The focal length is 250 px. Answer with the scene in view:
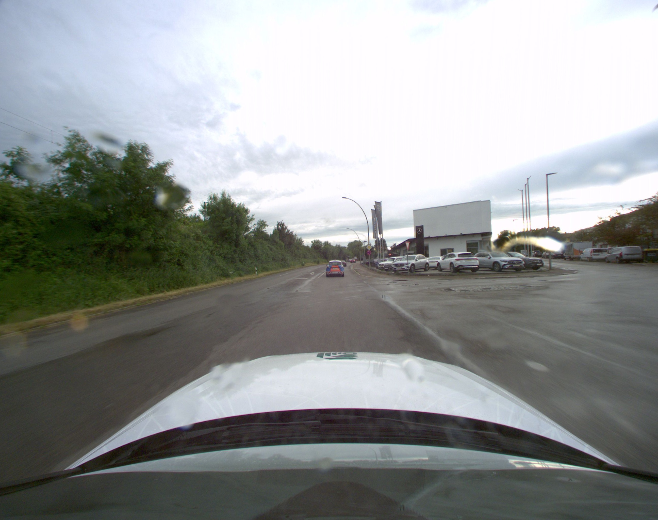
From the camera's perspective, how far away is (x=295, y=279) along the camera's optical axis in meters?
20.8

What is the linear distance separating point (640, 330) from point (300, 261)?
5775cm

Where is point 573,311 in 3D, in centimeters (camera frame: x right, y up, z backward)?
(633, -137, -649)

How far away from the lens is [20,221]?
10235 millimetres

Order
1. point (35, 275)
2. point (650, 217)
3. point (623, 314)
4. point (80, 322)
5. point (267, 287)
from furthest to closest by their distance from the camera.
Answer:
point (650, 217) → point (267, 287) → point (35, 275) → point (80, 322) → point (623, 314)

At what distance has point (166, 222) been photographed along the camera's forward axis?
591 inches

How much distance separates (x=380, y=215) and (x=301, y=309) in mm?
26682

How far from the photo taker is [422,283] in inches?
592

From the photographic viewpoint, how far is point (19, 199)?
10.0 metres

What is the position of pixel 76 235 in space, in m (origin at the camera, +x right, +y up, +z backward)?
(-12.82, 1.13, -12.27)

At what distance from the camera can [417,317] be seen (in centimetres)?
657

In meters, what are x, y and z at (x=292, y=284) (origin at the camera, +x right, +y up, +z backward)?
(-2.83, -1.75, -16.87)

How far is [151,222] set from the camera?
14278 millimetres

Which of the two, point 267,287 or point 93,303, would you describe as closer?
point 93,303

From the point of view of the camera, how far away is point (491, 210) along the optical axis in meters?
43.7

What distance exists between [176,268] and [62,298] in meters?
8.48

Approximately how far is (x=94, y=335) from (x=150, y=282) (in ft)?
31.8

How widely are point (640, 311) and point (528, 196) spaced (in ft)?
87.0

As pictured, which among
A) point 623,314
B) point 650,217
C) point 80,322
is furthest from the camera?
point 650,217

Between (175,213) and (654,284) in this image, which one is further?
(175,213)

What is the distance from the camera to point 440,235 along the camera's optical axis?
157 feet

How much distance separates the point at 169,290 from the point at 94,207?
5683 mm

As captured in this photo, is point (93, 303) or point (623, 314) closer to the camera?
point (623, 314)
